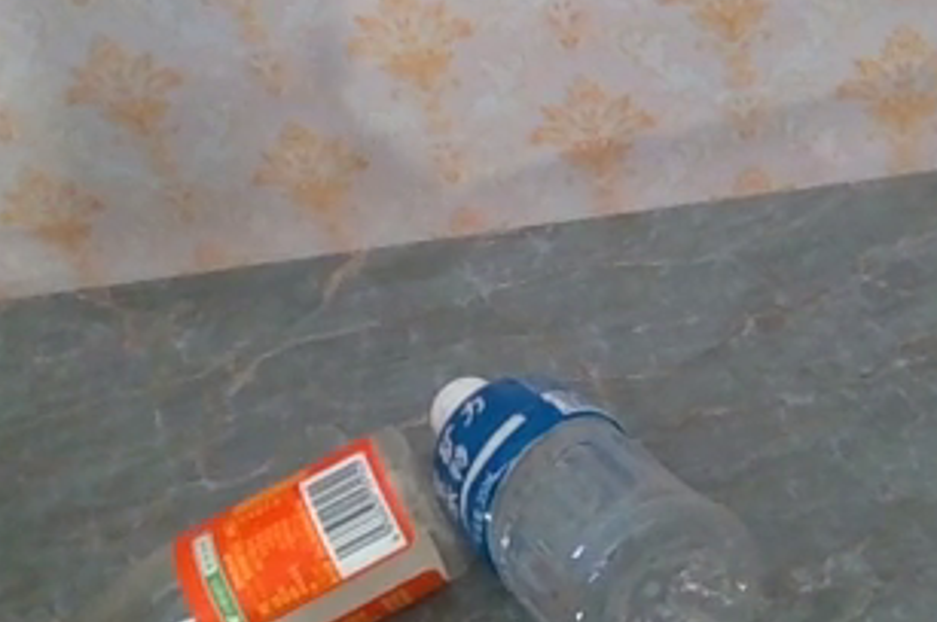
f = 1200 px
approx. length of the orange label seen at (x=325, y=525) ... 2.9 inches
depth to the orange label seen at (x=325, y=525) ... 15.2 inches
